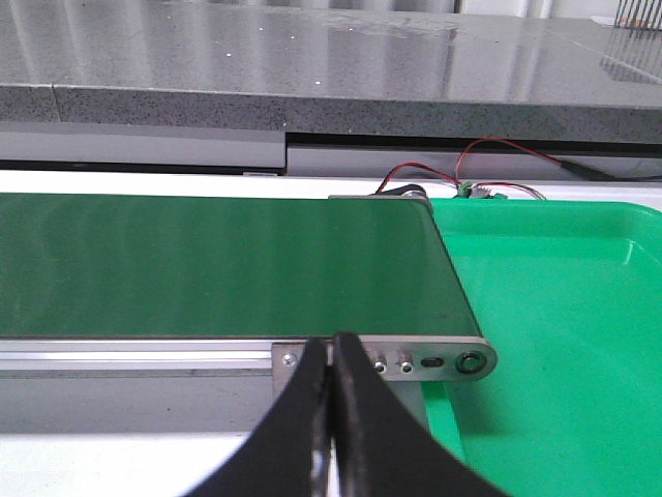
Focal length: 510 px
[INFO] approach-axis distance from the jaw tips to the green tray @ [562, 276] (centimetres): 28.8
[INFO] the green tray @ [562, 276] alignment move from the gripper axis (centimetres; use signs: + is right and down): (18.8, 10.9)
